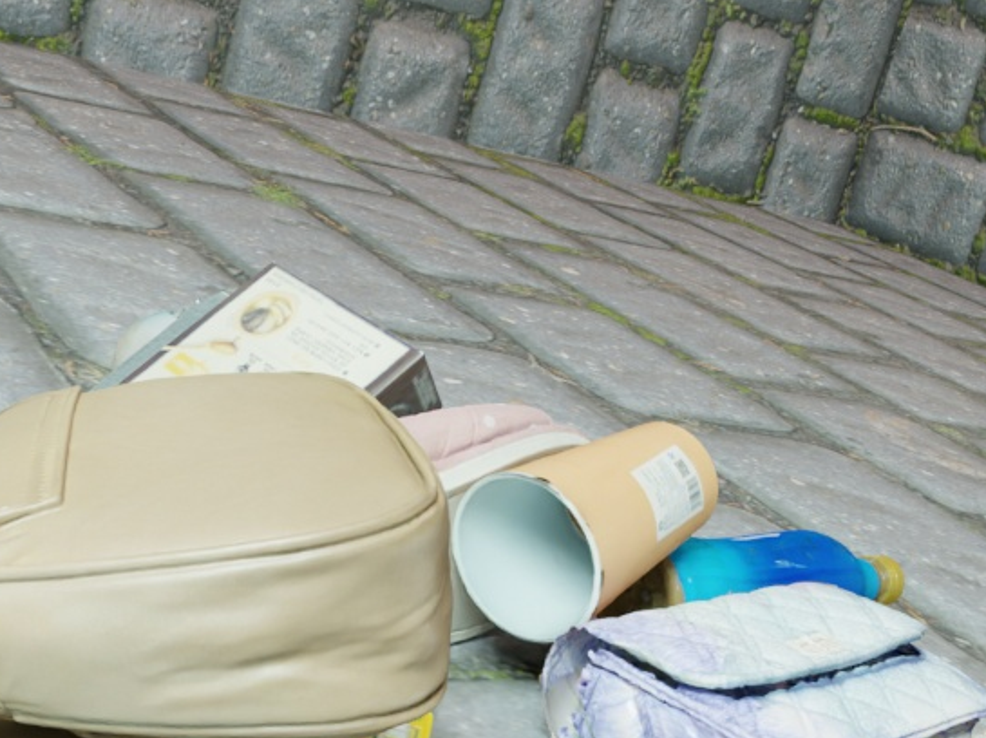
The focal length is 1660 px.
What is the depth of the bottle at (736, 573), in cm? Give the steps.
Opposite edges: (616, 599), (904, 588)
Physical span ~ 15.6 cm
Apparent span = sqrt((904 - 616)**2 + (599 - 588)**2) = 288 px
Depth = focal length * physical span / apparent span = 1660 * 15.6 / 288 = 89.9 cm
